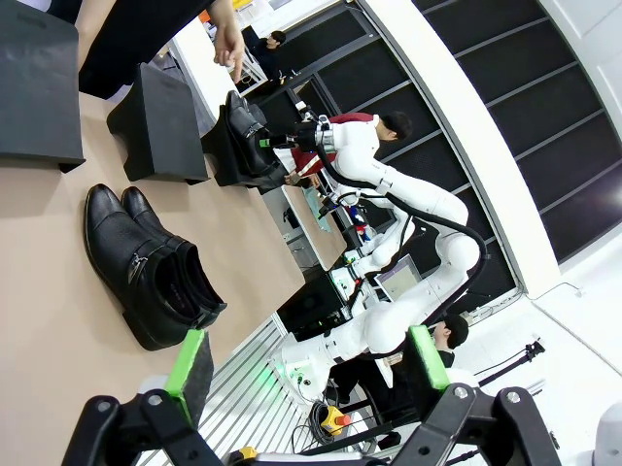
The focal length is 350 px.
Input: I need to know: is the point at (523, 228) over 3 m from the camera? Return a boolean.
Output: true
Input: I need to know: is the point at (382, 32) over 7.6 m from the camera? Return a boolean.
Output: false
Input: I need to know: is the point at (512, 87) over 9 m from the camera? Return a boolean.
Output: false
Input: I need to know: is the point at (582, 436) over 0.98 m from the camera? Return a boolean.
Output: true
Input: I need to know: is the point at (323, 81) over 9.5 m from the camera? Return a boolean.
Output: false
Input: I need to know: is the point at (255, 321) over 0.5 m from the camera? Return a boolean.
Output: true
